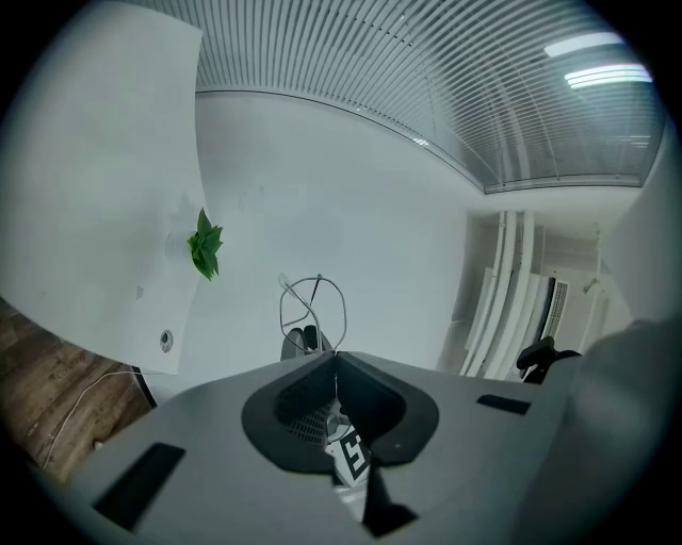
Can you tell if point <475, 300> is closer to the camera than point <256, 217>?
(A) No
(B) Yes
-> (A) No
Can you tell if point <361, 280> is closer to the camera than point <304, 187>?
(A) Yes
(B) No
-> (B) No
Point <278, 218> is how far from the camera?
(A) 27.9 centimetres
(B) 49.4 centimetres
(C) 15.8 centimetres
-> (B) 49.4 centimetres
What's the range from the camera to point <243, 354>?
(A) 79.8 centimetres
(B) 50.9 centimetres
-> (B) 50.9 centimetres
